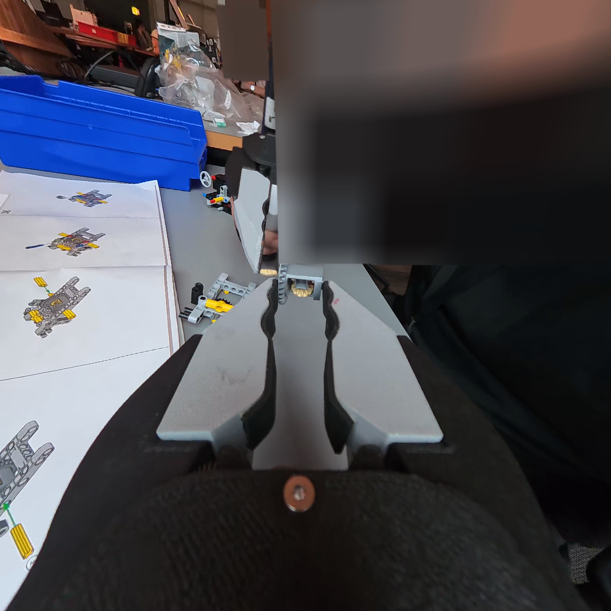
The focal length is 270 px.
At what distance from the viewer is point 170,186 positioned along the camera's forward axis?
46.5 cm

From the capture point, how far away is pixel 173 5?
207.0 centimetres

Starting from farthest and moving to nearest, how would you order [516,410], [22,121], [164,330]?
1. [22,121]
2. [516,410]
3. [164,330]

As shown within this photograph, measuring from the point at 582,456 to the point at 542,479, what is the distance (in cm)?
8.1

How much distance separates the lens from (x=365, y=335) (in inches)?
3.71

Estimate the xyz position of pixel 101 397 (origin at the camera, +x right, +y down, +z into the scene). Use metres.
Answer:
(-0.133, 0.060, 0.170)

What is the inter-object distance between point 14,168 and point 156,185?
0.202 metres

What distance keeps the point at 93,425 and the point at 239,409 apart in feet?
0.491

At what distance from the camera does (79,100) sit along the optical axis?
0.509 meters

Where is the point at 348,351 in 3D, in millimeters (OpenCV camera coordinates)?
(14, 15, 87)

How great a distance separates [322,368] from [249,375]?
6.48 inches

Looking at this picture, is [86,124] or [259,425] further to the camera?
[86,124]

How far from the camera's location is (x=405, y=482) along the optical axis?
0.051 m

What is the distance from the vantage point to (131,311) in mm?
222

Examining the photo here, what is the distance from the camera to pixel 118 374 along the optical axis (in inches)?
7.22

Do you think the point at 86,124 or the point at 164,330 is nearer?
the point at 164,330

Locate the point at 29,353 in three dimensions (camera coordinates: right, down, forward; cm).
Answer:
(-19.1, 3.3, 18.1)

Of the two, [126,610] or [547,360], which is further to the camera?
[547,360]

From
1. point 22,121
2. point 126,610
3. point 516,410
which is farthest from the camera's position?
point 22,121

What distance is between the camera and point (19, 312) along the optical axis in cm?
20.1

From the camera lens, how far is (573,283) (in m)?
0.214

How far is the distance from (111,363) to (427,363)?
0.680 ft

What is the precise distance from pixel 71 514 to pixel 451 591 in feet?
0.218
